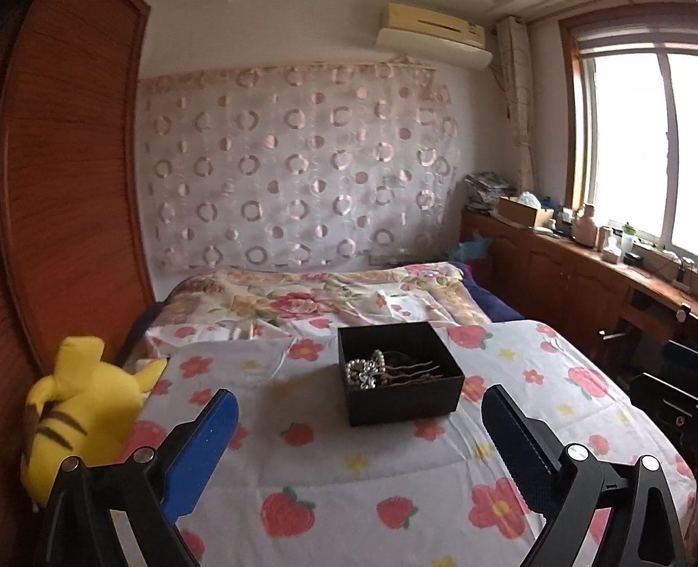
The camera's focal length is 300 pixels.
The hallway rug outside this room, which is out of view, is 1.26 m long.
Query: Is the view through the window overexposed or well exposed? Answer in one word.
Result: Overexposed
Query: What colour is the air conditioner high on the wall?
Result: Cream or pale yellow
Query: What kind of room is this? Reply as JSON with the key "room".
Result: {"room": "bedroom"}
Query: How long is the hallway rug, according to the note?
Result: 1.26 m
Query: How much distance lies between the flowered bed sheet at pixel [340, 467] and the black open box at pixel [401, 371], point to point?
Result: 15.5 cm
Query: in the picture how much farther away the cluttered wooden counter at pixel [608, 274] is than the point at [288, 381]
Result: 64.1 cm
